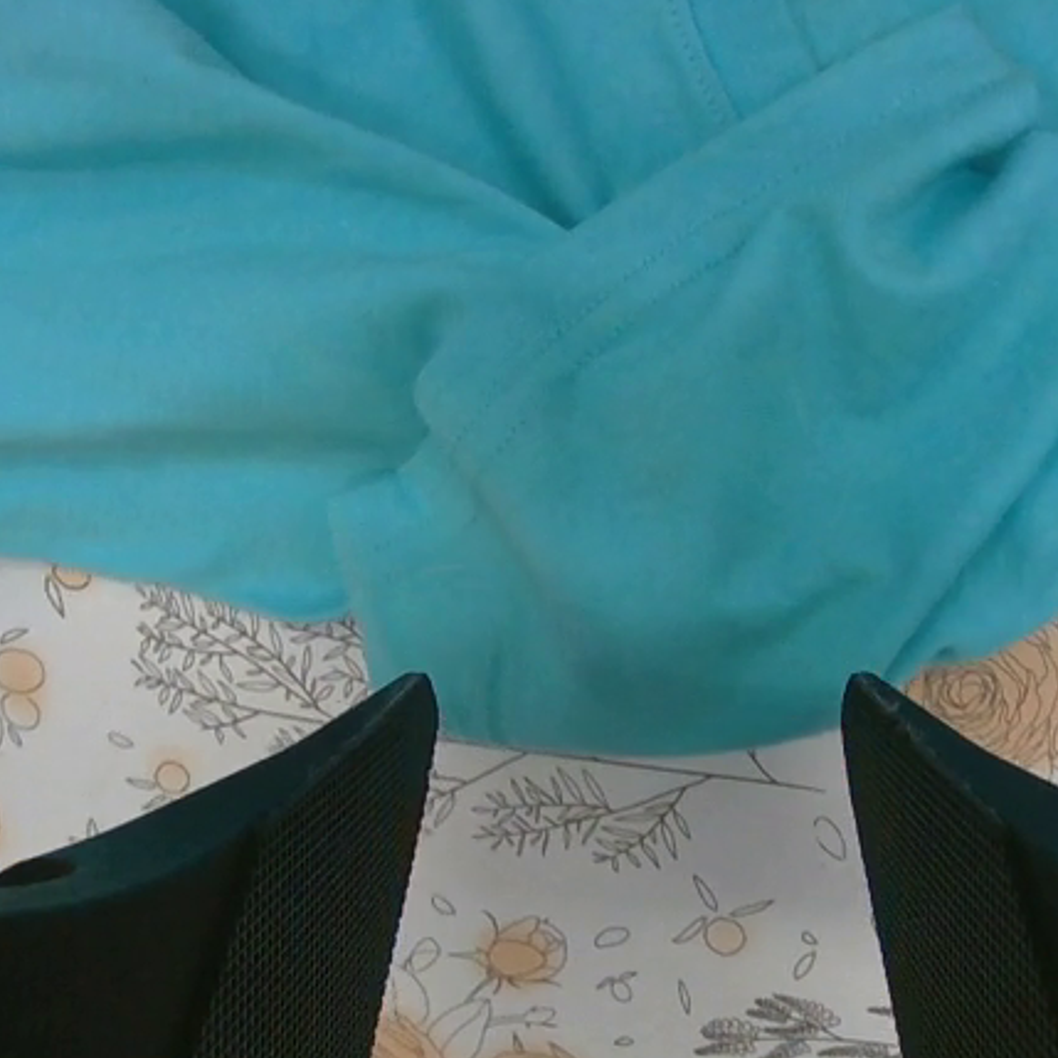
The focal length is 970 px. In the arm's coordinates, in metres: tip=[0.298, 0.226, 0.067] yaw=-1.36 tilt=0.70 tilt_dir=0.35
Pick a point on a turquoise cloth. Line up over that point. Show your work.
Turquoise cloth: at (689, 346)
Spot straight below the gripper: (651, 660)
Error right in the image ≈ 0.005 m
Error up in the image ≈ 0.054 m
Image right, in the arm's axes = (cos(yaw), sin(yaw)) = (cos(-1.36), sin(-1.36)) = (0.209, -0.978)
Image up, in the arm's axes = (-sin(yaw), cos(yaw)) = (0.978, 0.209)
Move = error right × image right + error up × image up = 0.005 × (0.209, -0.978) + 0.054 × (0.978, 0.209) = (0.054, 0.006) m
Target = tip + move = (0.298, 0.226) + (0.054, 0.006) = (0.352, 0.232) m
Distance to move = √(0.054² + 0.006²) = 0.054 m
Already lined up (within 0.02 m)? 0.054 ≥ 0.02, so no
